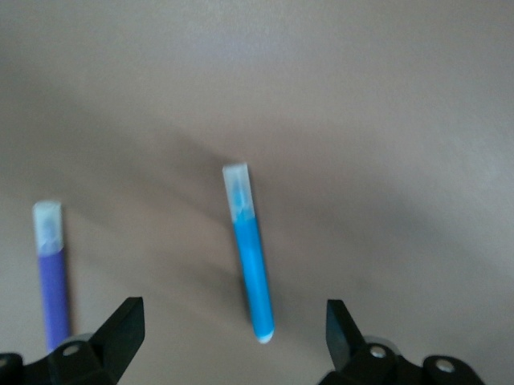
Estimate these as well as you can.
vertical offset of the slim blue marker seen at (46, 210) from the tool axis in the gripper frame in meters?
Answer:
up: 0.042 m
what sideways move puts the gripper in line with the slim blue marker seen at (46, 210) in meters?
Answer:
left: 0.135 m
Determine if the end effector, advanced 0.1 m along its pointing direction, would still be short of the slim blue marker seen at (46, 210).
Answer:
nope
